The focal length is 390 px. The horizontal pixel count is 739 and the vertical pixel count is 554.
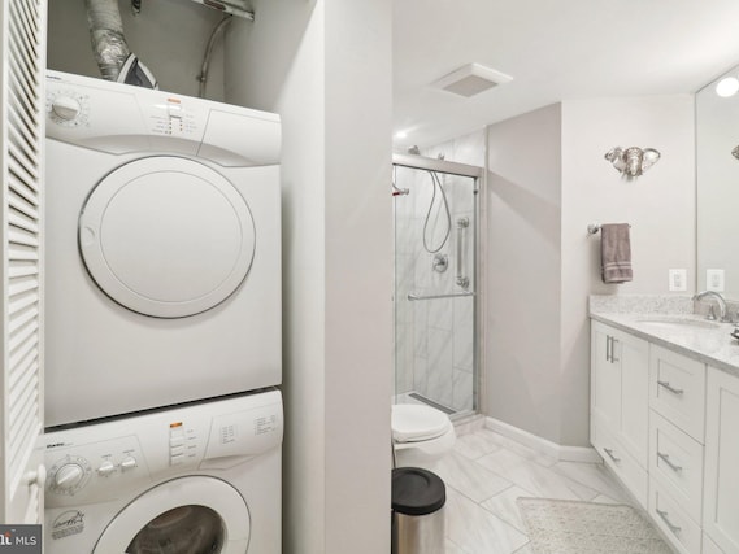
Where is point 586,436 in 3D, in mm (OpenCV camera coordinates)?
(1413, 1041, 2556)

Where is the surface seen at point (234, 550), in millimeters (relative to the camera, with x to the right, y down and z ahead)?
(-411, 833, 1187)

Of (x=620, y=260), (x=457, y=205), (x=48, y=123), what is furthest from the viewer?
(x=457, y=205)

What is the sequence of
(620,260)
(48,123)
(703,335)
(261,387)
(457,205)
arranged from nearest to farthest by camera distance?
(48,123) < (261,387) < (703,335) < (620,260) < (457,205)

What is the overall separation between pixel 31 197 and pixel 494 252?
9.08 ft

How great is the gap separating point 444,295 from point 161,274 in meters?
2.33

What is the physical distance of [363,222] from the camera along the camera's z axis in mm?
1262

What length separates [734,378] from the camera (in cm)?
133

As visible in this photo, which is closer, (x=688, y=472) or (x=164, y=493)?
(x=164, y=493)

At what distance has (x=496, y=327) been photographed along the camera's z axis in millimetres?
3007

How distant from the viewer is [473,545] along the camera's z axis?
1.79 metres

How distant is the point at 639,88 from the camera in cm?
237

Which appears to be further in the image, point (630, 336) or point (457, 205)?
point (457, 205)

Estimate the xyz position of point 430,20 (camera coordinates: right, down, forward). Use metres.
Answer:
(0.27, -1.14, 1.73)

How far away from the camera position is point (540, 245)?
267 cm

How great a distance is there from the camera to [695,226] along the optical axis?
97.4 inches

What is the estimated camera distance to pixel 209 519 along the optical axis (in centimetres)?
127

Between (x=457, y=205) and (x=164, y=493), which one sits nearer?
(x=164, y=493)

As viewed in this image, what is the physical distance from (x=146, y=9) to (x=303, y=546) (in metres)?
2.14

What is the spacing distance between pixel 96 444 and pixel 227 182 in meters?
0.79

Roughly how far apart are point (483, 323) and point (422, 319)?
1.57ft

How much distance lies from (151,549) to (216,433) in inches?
18.1

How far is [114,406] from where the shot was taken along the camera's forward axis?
103 centimetres
